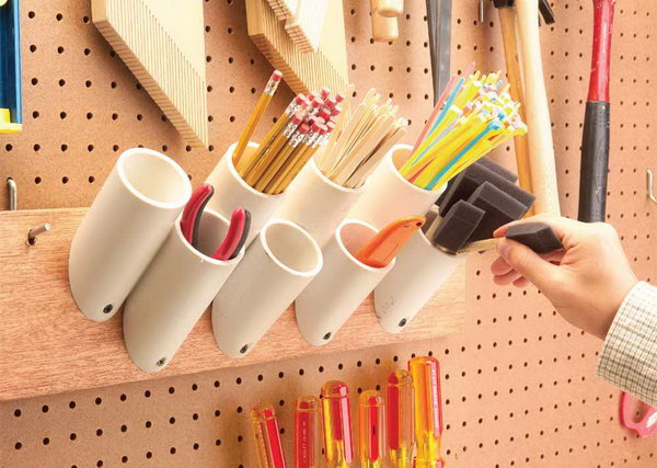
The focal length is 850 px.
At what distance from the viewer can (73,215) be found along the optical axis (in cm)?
73

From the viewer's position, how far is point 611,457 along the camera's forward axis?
4.37 ft

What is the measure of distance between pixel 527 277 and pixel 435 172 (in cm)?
14

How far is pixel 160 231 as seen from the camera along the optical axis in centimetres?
68

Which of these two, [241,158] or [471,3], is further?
[471,3]

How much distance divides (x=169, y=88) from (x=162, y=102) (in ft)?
0.07

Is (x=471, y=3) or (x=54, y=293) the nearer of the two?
(x=54, y=293)

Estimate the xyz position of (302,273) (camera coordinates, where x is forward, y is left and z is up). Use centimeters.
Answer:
(74, 2, -3)

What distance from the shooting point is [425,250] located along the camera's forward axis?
88cm

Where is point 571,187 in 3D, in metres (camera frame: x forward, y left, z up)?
(1.22, -0.35, 0.07)

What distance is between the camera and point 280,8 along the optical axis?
2.75 feet

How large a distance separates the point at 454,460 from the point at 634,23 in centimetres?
72

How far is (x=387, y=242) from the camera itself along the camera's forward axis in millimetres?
799

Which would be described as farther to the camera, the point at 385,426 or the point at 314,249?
the point at 385,426

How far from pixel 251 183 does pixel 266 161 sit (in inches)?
1.1

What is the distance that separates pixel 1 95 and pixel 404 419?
1.85 ft

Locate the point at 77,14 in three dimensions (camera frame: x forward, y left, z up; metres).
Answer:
(0.80, 0.24, 0.21)

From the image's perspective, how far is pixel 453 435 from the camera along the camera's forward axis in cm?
113

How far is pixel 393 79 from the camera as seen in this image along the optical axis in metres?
1.03

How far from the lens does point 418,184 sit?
844mm

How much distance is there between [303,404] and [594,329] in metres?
0.32
